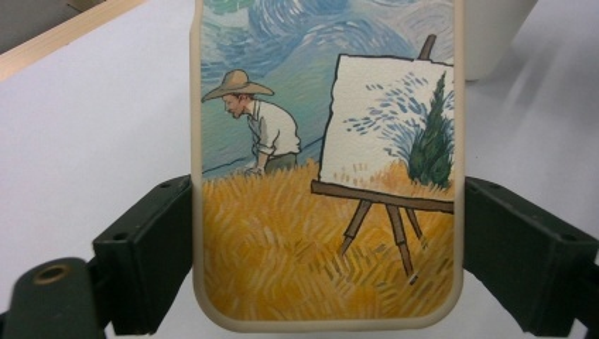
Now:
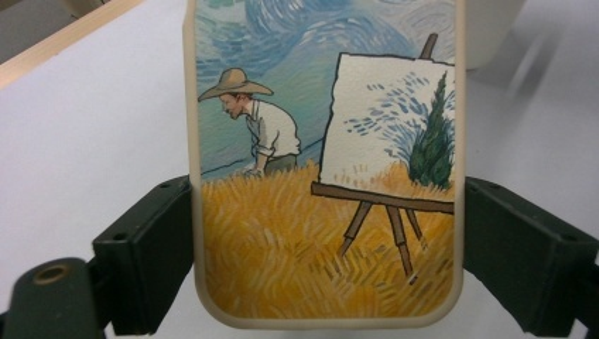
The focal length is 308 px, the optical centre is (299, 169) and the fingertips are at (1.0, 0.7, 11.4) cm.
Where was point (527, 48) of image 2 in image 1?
[525, 62]
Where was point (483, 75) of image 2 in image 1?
[483, 87]
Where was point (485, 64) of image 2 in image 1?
[485, 75]
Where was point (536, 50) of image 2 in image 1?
[533, 63]
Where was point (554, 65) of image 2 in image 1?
[551, 78]
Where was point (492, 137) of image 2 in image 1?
[491, 145]
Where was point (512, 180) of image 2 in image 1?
[511, 185]
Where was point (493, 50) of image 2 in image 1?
[495, 63]
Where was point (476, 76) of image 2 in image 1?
[476, 87]
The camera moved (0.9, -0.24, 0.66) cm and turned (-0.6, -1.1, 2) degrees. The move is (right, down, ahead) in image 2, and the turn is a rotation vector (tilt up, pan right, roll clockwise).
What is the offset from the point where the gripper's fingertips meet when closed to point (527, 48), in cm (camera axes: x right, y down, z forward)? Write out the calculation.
Same point in image 1: (525, 62)
Lens distortion: small
Corrected for the turn = (525, 62) rotated by (0.6, 1.1, -2) degrees = (531, 49)
Disparity in x = 531 - 527 = 4 px, too small to triangulate
Depth by eye ≈ 25.7 cm
Right of the camera ≈ 19.3 cm
Down from the camera ≈ -10.2 cm
Offset = (right, down, depth) - fingertips = (19.3, -10.2, 25.7) - (1.0, 0.7, 11.4) = (18.3, -10.9, 14.3) cm
Between the fingers? no
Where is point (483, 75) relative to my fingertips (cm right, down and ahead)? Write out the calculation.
Same point in image 1: (483, 87)
Lens distortion: small
Corrected for the turn = (483, 87) rotated by (0.6, 1.1, -2) degrees = (489, 76)
Disparity in x = 489 - 483 = 6 px, too small to triangulate
Depth by eye ≈ 24.6 cm
Right of the camera ≈ 14.9 cm
Down from the camera ≈ -7.6 cm
Offset = (right, down, depth) - fingertips = (14.9, -7.6, 24.6) - (1.0, 0.7, 11.4) = (13.9, -8.3, 13.2) cm
Between the fingers? no
